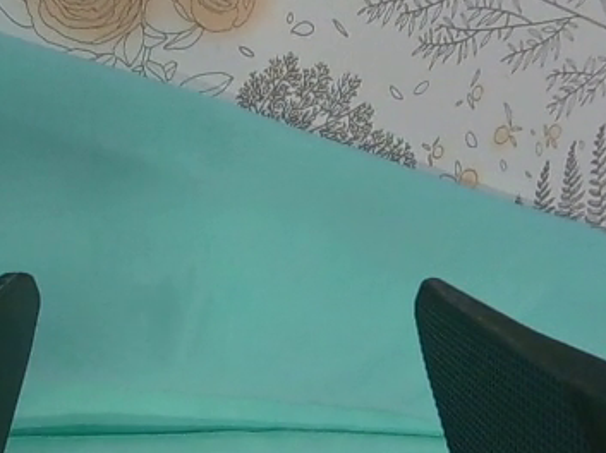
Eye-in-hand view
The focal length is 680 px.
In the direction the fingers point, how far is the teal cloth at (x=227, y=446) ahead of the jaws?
0.7 in
